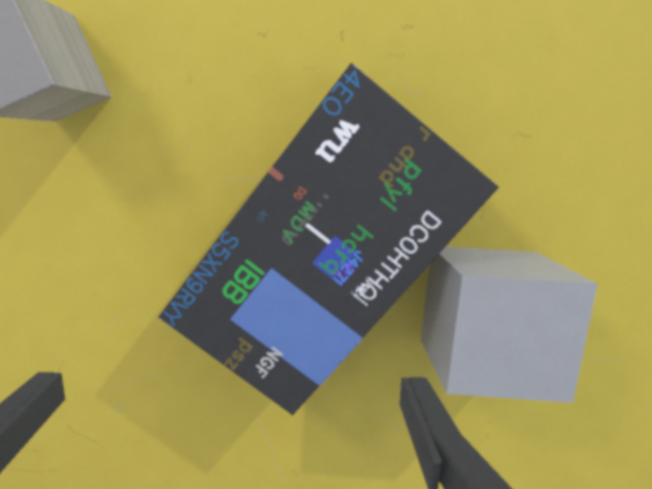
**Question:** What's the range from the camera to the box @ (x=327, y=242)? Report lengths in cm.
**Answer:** about 17.1 cm

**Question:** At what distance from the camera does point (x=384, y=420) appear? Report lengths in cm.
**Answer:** about 23.2 cm

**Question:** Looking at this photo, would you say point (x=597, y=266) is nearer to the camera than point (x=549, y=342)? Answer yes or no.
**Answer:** no

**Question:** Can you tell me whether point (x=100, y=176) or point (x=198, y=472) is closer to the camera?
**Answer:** point (x=100, y=176)

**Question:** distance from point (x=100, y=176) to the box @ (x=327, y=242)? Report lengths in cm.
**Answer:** about 11.5 cm

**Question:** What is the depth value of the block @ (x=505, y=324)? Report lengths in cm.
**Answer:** about 16.9 cm

